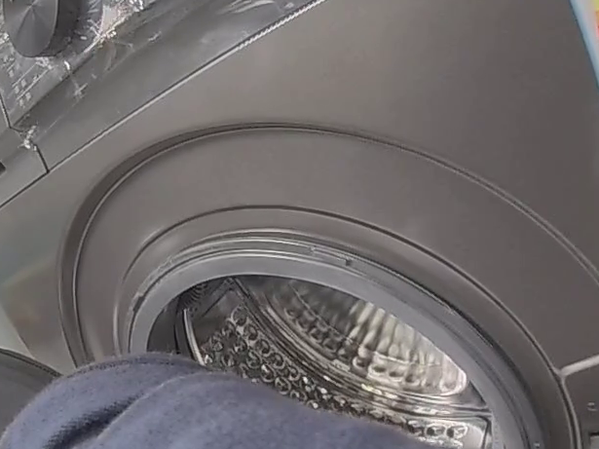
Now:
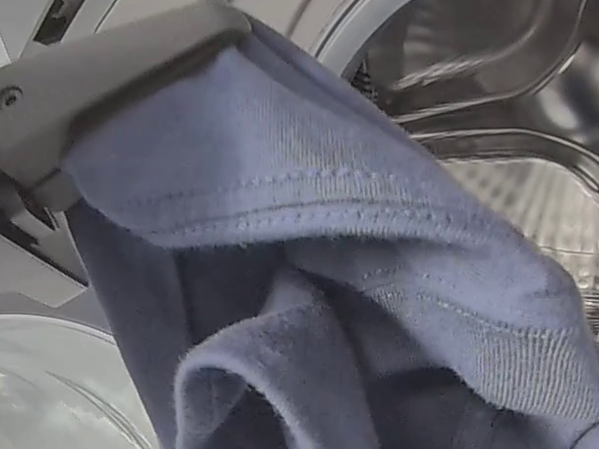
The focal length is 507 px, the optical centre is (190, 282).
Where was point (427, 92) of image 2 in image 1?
hidden
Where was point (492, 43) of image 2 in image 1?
hidden
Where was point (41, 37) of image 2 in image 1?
out of view
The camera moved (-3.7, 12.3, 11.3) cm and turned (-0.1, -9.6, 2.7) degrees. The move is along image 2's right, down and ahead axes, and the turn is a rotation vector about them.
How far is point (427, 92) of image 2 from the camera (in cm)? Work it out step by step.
Match in image 1: hidden, so can't triangulate
Depth by eye ~ 48.8 cm
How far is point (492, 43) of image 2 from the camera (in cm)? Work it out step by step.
Match in image 1: hidden, so can't triangulate
Depth by eye ~ 41.0 cm
